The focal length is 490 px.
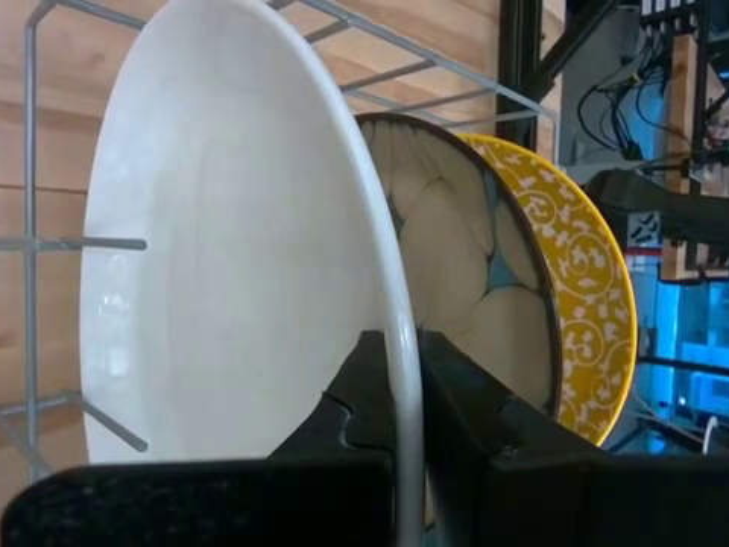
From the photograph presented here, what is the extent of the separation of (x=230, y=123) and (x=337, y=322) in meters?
0.078

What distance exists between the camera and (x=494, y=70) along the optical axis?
23.67 inches

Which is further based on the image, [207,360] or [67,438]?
[67,438]

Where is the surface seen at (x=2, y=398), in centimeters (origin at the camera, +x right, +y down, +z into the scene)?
(-19.5, 6.8, 26.7)

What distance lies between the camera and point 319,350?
5.71 inches

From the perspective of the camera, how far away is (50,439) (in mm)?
285

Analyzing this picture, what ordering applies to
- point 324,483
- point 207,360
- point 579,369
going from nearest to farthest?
point 324,483 < point 207,360 < point 579,369

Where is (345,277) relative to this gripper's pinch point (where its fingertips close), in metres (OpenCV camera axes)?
(-0.017, -0.017, 0.024)

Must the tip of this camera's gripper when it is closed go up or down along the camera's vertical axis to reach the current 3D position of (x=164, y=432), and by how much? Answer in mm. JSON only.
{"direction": "down", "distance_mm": 48}

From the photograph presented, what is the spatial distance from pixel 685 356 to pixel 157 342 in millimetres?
4276

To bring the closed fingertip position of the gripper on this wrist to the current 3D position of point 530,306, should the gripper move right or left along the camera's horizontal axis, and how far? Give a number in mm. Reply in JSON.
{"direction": "right", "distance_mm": 49}

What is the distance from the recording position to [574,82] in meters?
2.467

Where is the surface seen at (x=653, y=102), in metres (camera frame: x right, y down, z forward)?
(1.005, -0.593, 1.687)

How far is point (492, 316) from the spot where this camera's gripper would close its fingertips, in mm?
102

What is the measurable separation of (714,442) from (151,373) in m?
3.825

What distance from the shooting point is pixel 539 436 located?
0.063 m

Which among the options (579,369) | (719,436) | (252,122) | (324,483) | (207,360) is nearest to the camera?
(324,483)

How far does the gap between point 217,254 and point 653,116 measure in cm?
190.6

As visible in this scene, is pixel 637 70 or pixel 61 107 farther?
pixel 637 70

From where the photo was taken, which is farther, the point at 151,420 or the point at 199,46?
the point at 151,420

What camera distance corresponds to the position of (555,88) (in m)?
0.717

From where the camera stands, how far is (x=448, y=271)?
22.1cm

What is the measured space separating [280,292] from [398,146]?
0.104 metres

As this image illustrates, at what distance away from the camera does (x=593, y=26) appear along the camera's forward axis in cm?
53.8

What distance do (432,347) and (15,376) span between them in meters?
0.272

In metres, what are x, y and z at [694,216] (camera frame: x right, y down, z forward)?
(0.333, -0.057, 0.489)

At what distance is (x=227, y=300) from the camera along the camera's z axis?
179 millimetres
